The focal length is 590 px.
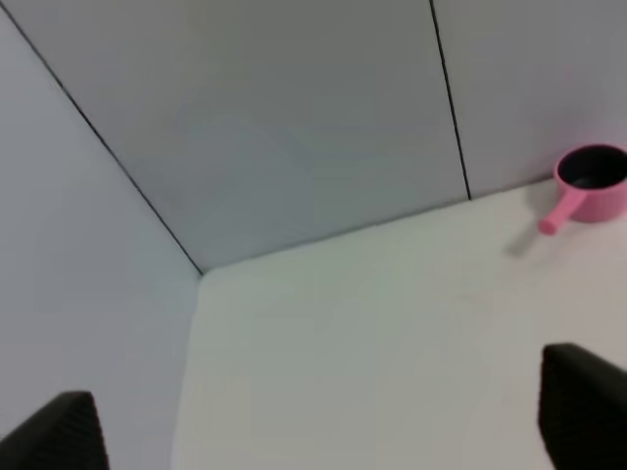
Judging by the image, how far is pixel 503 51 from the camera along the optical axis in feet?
2.33

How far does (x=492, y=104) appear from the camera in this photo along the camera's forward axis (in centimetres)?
76.3

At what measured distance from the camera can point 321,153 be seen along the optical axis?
0.81m

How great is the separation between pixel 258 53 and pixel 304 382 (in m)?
0.40

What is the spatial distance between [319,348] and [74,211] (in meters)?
0.34

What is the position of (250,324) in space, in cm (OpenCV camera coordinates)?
(-9.8, 12.3, 84.8)

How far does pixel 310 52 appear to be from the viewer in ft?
2.32

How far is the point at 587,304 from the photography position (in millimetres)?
693

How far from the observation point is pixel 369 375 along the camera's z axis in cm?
71.7

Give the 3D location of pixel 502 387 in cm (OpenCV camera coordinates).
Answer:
(19.9, 16.1, 65.0)

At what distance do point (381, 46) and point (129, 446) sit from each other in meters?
0.54

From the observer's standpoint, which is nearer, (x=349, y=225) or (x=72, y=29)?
(x=72, y=29)

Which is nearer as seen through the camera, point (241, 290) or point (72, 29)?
point (72, 29)

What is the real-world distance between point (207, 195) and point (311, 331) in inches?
9.69

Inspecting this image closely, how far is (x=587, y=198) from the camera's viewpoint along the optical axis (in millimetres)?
745

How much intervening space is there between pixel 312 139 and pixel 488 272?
0.29 meters

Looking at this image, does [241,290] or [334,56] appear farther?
[241,290]

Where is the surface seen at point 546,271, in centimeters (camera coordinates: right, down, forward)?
(28.3, 4.1, 74.6)

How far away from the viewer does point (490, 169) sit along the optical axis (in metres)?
0.84

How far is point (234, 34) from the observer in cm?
68.7

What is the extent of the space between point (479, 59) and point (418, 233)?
0.26 meters
